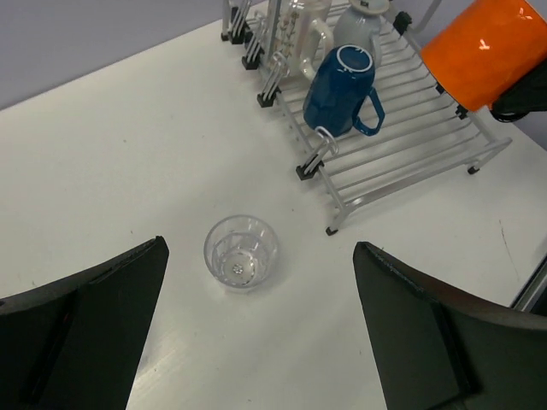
A sideways reach starts at the blue mug seen at <340, 87> and ends at the orange mug seen at <494, 43>. Which image direction is that, left or right?
=> right
Coming at the orange mug seen at <494, 43> from the side nearest the gripper: is that from the right or left in the image?
=> left
